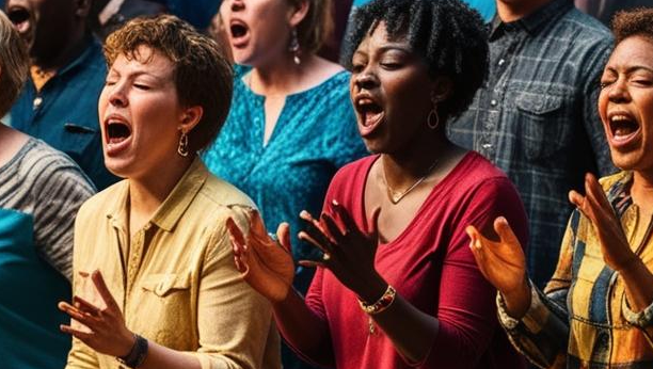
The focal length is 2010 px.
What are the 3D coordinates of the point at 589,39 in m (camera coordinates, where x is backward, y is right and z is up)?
(-4.76, 0.63, 0.34)

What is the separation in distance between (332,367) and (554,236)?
2.75ft

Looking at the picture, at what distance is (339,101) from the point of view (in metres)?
4.94

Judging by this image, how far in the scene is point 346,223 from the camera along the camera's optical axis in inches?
141

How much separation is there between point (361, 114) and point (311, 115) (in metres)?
1.00

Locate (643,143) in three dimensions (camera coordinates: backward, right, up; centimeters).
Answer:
(-367, 58, 8)

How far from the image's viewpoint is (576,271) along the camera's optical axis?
12.4ft

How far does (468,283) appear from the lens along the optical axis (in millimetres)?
3758

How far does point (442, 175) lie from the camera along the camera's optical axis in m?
3.91

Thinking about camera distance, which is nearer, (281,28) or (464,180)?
(464,180)

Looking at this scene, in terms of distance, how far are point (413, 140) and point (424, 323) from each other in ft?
1.47

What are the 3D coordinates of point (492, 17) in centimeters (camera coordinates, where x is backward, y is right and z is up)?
(-534, 44, 45)

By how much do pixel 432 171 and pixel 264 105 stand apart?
118 centimetres

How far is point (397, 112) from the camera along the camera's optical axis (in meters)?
3.90

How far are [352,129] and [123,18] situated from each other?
1283 millimetres

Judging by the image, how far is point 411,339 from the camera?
363 centimetres

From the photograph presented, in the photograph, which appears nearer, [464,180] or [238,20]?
[464,180]

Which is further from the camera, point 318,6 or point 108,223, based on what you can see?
point 318,6

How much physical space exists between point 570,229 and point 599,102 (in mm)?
256

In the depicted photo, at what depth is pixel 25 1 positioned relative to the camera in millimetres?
5364

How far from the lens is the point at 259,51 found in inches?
198
